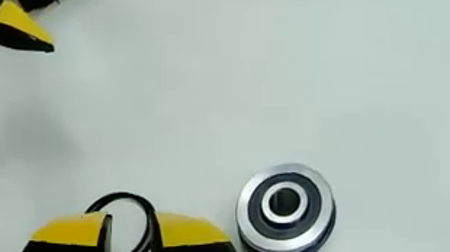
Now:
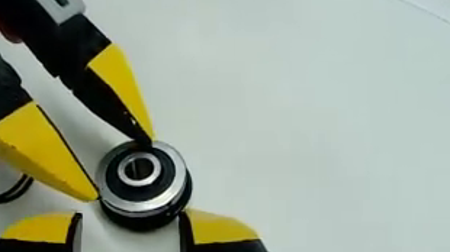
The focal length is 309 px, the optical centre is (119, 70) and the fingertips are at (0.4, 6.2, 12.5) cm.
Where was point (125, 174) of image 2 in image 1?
[270, 209]
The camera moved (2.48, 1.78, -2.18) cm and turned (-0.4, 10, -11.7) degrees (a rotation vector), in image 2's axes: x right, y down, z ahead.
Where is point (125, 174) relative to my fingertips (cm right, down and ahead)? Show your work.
In image 1: (270, 209)
Lens distortion: too large to triangulate
Depth by eye ≈ 13.1 cm
Right of the camera ≈ 0.3 cm
Down from the camera ≈ 4.6 cm
From the fingertips = (right, down, depth) − fingertips = (0.3, 4.6, 13.1) − (0.4, 6.2, 12.5) = (-0.1, -1.6, 0.6) cm
Would closing now pinch that exact spot? maybe
